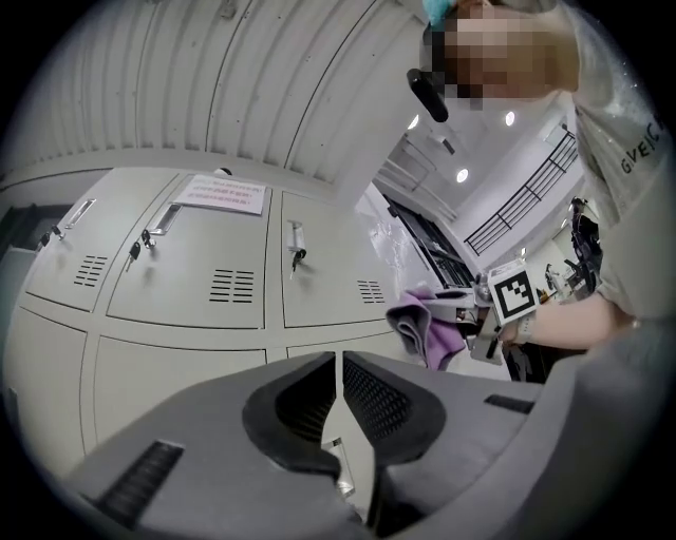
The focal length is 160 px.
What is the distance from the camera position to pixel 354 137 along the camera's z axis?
3.961 ft

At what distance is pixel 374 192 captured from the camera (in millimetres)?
2542

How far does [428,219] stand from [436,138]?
244.3 centimetres

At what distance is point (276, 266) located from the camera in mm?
299

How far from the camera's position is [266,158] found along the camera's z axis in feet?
3.997

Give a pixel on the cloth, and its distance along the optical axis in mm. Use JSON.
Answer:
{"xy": [417, 329], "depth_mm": 235}

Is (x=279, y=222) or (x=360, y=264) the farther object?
(x=360, y=264)

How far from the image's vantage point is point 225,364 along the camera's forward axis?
0.169 meters

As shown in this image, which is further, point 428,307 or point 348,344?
point 348,344

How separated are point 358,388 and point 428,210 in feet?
17.327

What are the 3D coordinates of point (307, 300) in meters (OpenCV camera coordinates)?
(-0.056, 0.055, 0.290)

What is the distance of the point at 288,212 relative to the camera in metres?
0.414

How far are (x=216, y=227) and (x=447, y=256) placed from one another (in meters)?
4.044

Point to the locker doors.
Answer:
(180, 285)

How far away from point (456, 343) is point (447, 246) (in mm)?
4724

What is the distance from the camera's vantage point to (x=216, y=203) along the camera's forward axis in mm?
311

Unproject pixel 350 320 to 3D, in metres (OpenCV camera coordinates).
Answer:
(0.023, 0.098, 0.306)

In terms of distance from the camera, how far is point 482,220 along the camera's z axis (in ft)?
12.886

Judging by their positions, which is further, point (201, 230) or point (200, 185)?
point (200, 185)
